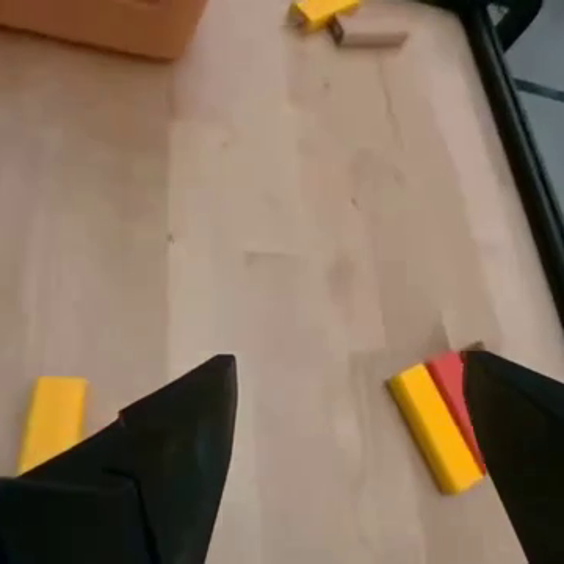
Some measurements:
If y coordinates were measured upward from the bottom edge of the photo, which of the red block near 445,367 or the yellow block near 456,470 would have the larger y?
Answer:
The red block.
Suppose a fan blew on the yellow block near 456,470 from the side that faces away from the centre of the picture. Which way would it get pushed, left or right?
Answer:
Left.
